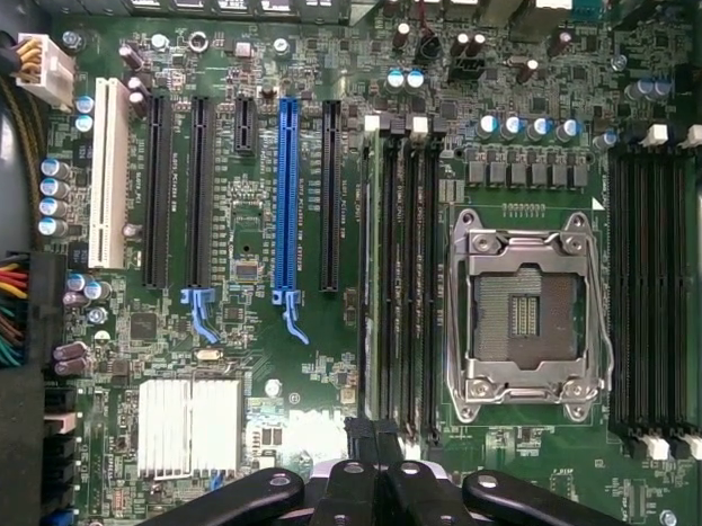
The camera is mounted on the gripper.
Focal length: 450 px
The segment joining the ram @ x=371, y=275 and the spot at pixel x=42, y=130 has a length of 0.17 meters.
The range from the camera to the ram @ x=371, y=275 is 0.22 meters.
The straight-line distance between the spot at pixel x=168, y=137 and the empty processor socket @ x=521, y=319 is 0.19 meters.
